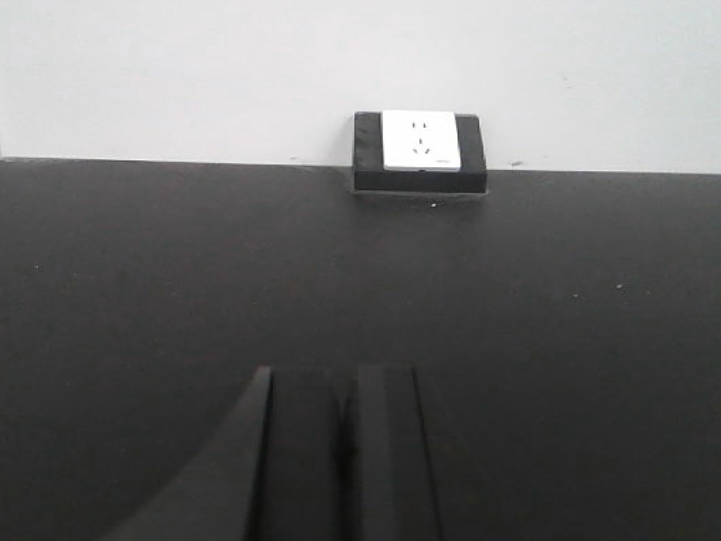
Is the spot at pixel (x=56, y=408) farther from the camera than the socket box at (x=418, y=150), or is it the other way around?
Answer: the socket box at (x=418, y=150)
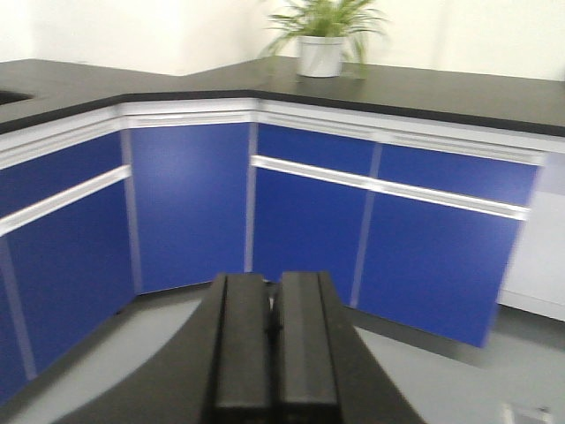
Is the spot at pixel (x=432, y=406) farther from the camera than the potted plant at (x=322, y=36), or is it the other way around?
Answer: the potted plant at (x=322, y=36)
